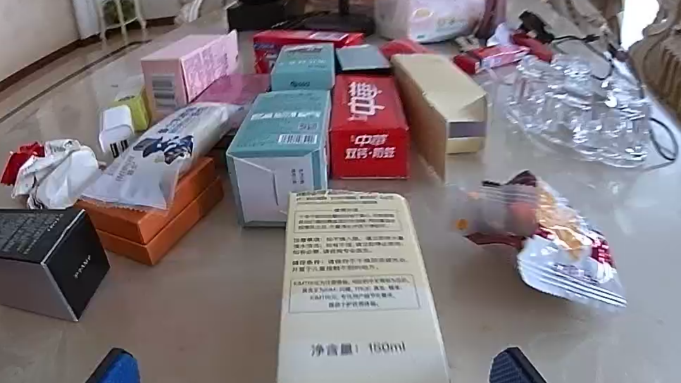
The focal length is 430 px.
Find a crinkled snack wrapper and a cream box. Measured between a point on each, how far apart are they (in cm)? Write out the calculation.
Crinkled snack wrapper: pixel (543, 241), depth ≈ 15.0 cm
Cream box: pixel (356, 326), depth ≈ 11.9 cm
Gap across the image ≈ 7.9 cm
Depth gap = 15.0 - 11.9 = 3.1 cm
Distance = √(gap across the image² + depth gap²) = √(7.9² + 3.1²) = 8.5 cm
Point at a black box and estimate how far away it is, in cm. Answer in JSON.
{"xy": [36, 262], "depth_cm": 16.0}
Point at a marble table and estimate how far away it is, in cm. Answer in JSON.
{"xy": [663, 368], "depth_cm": 14.0}
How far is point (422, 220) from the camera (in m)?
0.23
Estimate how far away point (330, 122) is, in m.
0.26
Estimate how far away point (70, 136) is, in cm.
36.6
